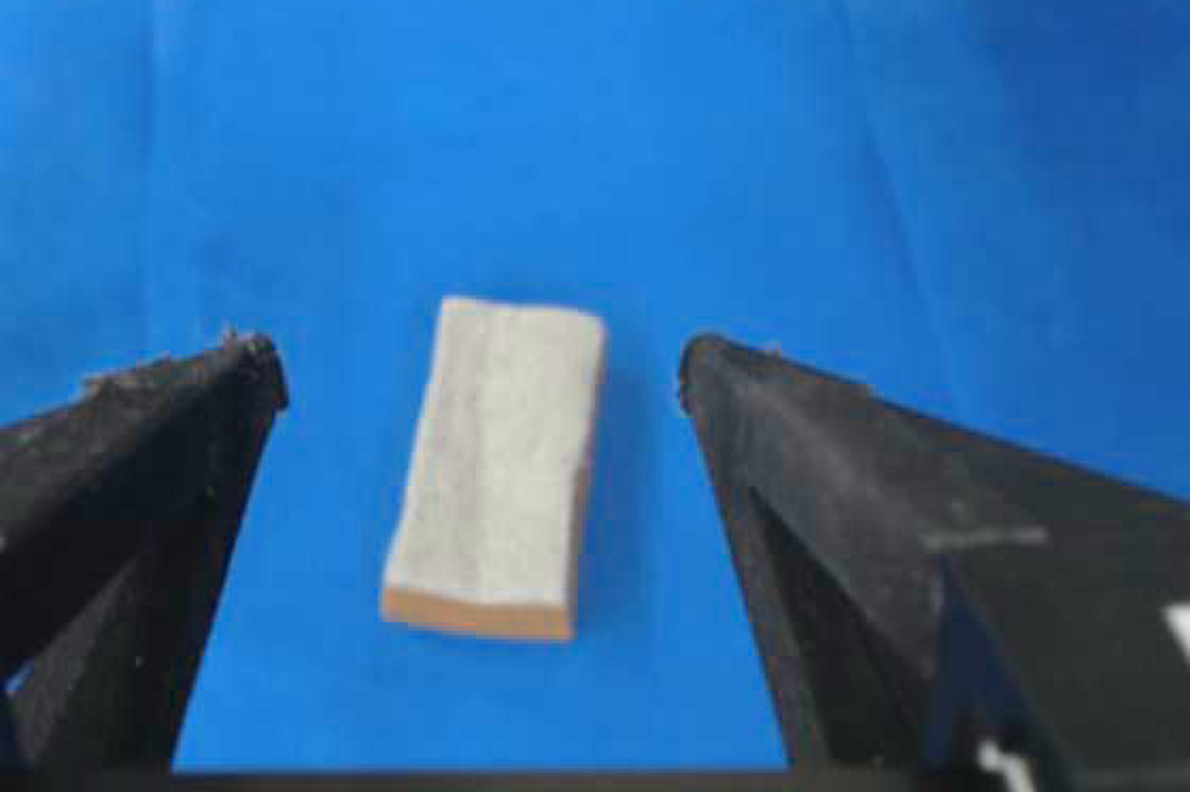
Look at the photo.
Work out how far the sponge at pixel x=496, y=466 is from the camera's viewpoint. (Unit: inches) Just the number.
16.8
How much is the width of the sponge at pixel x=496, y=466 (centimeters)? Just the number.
5.5
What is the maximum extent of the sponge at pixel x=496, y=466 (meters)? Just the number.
0.110
